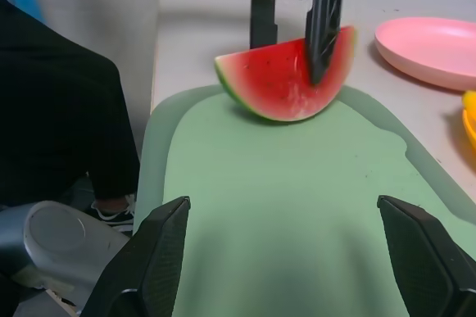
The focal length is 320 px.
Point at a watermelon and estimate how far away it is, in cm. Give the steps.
Pixel: (266, 78)
Endpoints: (283, 43), (301, 119)
Size in pixels = √((301 − 283)² + (119 − 43)²) = 78 px
Actual size ≈ 5.9 cm
Distance = focal length × actual size ÷ size in pixels = 320 × 5.9 ÷ 78 = 24.2 cm
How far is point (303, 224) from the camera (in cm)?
19.2
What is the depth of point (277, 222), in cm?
19.3
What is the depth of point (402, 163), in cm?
23.3
